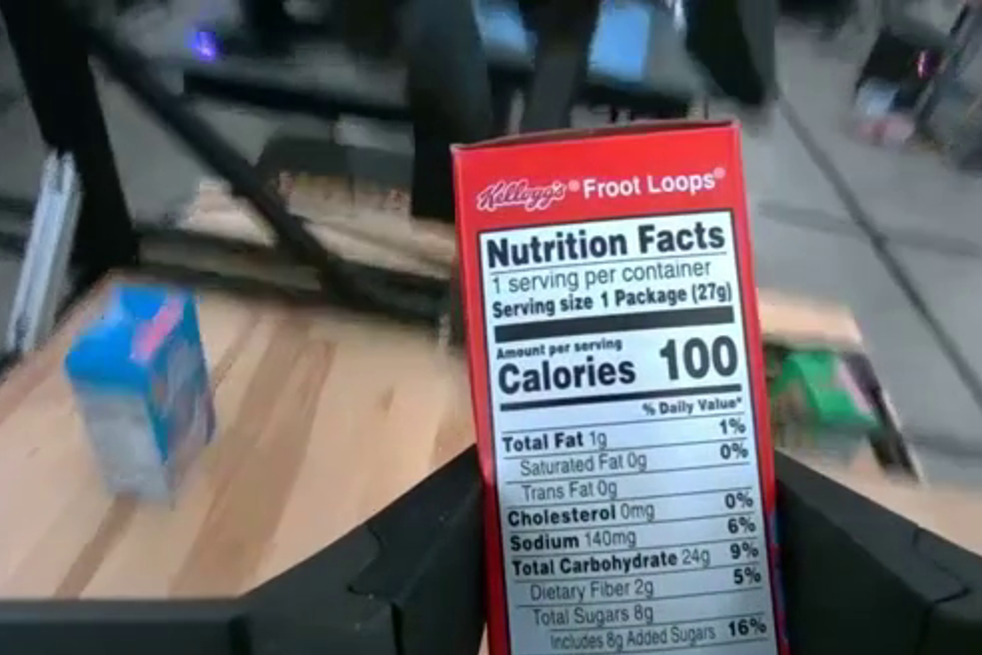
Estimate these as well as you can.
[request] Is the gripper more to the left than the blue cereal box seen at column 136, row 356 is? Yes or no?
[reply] no
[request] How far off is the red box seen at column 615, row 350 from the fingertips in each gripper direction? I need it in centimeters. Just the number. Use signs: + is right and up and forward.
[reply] -0.3, +2.6, -1.3
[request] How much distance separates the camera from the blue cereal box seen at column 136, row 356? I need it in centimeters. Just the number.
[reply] 36.2
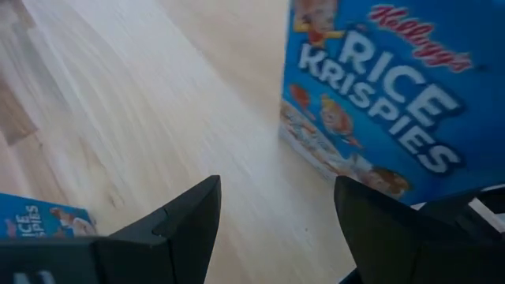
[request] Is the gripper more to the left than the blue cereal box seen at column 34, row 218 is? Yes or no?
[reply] no
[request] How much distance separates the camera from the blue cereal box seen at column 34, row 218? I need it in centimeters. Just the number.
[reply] 21.2
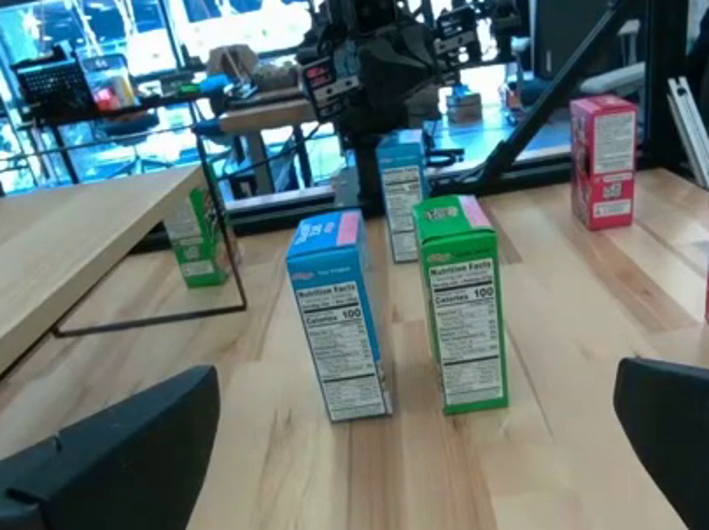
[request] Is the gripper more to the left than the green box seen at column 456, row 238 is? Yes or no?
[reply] yes
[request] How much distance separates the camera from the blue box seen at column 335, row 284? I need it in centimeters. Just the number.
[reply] 34.5
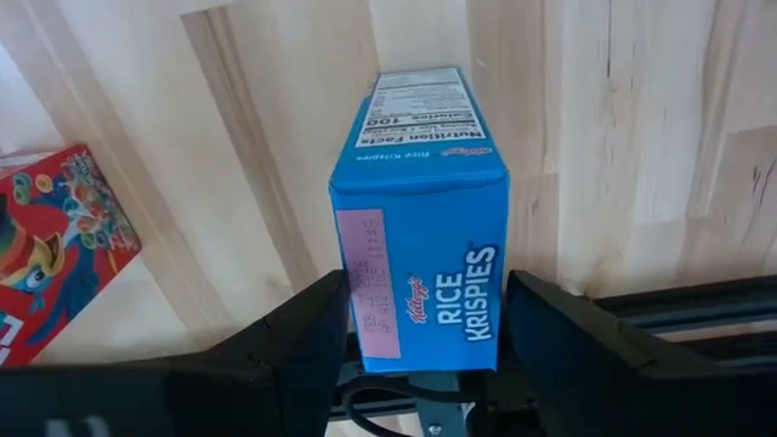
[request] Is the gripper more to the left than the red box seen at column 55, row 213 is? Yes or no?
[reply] no
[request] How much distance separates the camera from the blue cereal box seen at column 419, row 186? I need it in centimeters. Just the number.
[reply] 8.4
